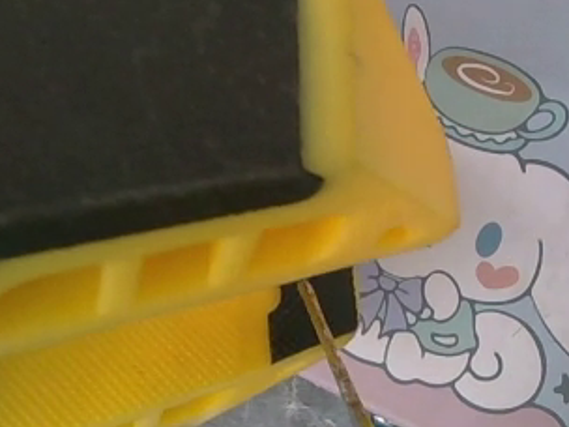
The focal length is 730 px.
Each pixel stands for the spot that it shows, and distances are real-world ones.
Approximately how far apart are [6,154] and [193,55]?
17 mm

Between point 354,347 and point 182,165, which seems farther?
point 354,347

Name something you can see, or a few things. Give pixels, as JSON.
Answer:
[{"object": "key", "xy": [345, 390]}]

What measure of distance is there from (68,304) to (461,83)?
13.1 centimetres

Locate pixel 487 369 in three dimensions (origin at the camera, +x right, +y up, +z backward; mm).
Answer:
(44, -34, -153)

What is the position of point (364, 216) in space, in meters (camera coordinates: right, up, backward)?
(0.008, 0.000, -0.071)

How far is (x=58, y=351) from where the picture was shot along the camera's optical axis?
107 mm

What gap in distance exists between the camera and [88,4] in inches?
2.29

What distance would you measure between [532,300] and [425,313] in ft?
0.08

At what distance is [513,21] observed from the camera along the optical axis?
172 mm

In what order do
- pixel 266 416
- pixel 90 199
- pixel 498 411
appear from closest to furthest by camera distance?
pixel 90 199
pixel 498 411
pixel 266 416

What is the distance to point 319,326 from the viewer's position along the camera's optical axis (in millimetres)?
115

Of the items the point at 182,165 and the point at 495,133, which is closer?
the point at 182,165

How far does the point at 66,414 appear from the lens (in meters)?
0.10

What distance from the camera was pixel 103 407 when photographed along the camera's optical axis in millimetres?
105

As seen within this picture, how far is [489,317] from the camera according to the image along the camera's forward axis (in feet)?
0.51

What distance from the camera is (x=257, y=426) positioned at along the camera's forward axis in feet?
0.84

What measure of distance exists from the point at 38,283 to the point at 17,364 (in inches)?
1.89
